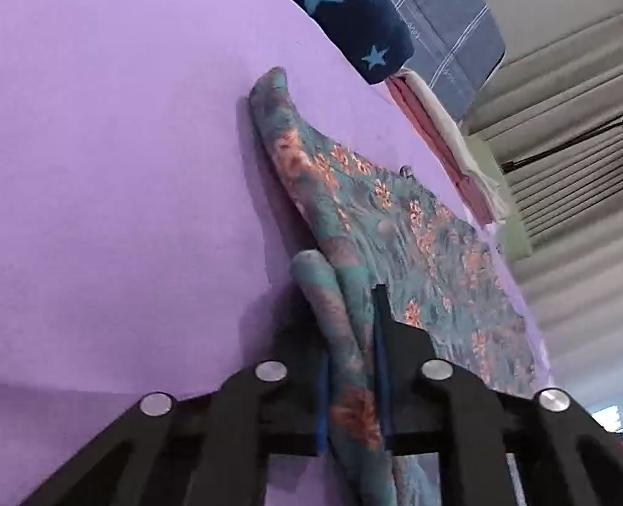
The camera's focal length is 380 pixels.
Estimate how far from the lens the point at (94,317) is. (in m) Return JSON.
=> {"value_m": 0.073}
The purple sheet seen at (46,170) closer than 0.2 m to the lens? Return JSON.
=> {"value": true}
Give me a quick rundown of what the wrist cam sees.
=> A black two-jaw gripper is at the bottom of the view with a teal floral fabric between its jaws. The fabric lies on a purple surface, and more cloths, including a navy one with stars, sit along the far edge. Pale grey curtain-like folds are visible in the background on the right.
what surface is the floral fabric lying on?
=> a purple cloth or sheet
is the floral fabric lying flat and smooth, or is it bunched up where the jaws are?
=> bunched up between the jaws
